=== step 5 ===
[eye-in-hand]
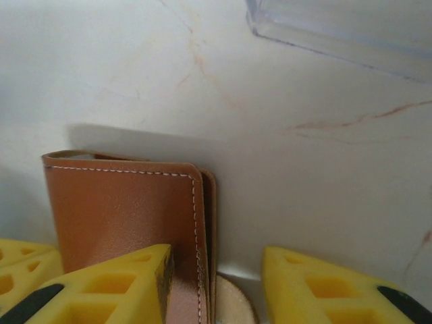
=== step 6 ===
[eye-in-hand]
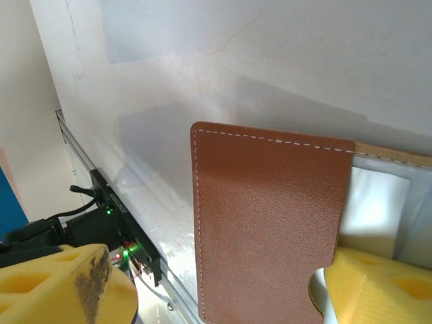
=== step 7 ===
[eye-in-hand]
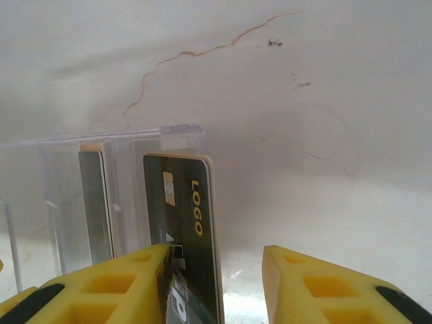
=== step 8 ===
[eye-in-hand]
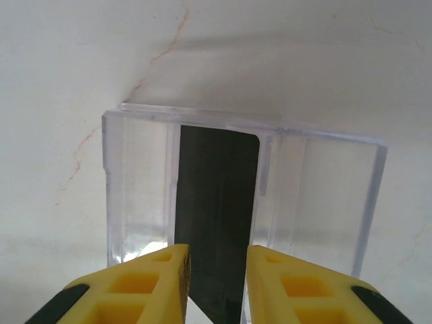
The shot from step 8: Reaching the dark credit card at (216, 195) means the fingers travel 0.1 cm to the left, 0.9 cm up and 2.6 cm forward.
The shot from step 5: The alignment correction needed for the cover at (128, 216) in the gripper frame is 3.2 cm to the left and 1.2 cm up.
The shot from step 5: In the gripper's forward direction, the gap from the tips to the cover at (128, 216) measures 0.7 cm.
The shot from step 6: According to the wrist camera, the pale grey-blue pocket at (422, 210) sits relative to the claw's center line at 2.9 cm up.
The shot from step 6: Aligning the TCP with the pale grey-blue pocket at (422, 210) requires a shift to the right.
